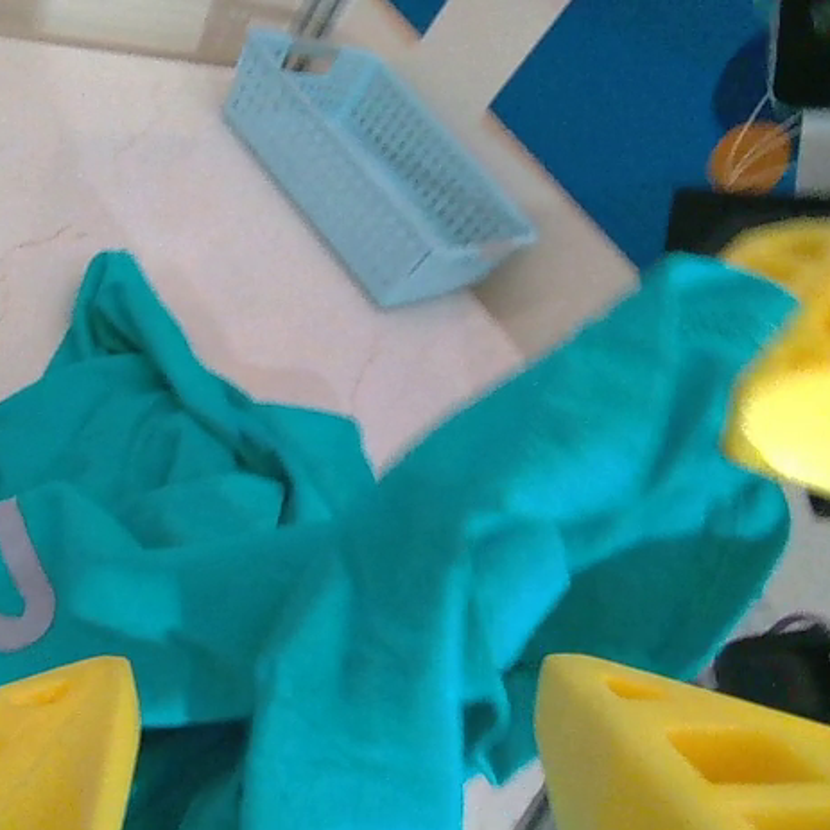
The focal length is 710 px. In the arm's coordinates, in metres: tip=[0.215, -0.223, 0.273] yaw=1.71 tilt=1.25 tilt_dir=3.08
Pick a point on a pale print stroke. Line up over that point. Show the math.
Pale print stroke: pixel (36, 599)
Where the gripper would land: below the picture
Offset right in the picture ≈ -0.024 m
Offset up in the picture ≈ 0.089 m
Picture right, in the arm's axes = (cos(yaw), sin(yaw)) = (cos(1.71), sin(1.71)) = (-0.139, 0.990)
Picture up, in the arm's axes = (-sin(yaw), cos(yaw)) = (-0.990, -0.139)
Move = offset right · picture right + offset up · picture up = -0.024 · (-0.139, 0.990) + 0.089 · (-0.990, -0.139) = (-0.085, -0.036) m
New position = tip + move = (0.215, -0.223) + (-0.085, -0.036) = (0.130, -0.259) m
Length of the move = √((-0.085)² + (-0.036)²) = 0.092 m
Lined up before the move (within 0.02 m)? 0.092 ≥ 0.02, so no
